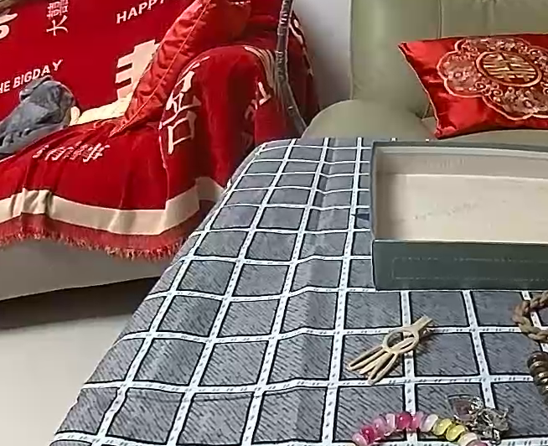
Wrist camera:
### how far away is the red sofa near (x=71, y=171) from the camera in this shot
111.3 cm

### For the log: distance between the red sofa near (x=71, y=171) and the spot at pixel (x=260, y=339)?
95.3 cm

### Estimate depth: the spot at pixel (x=232, y=72).
98.5 cm

### Which of the spot at pixel (x=191, y=146) or the spot at pixel (x=524, y=393) is the shorter distance from the camera?
the spot at pixel (x=524, y=393)

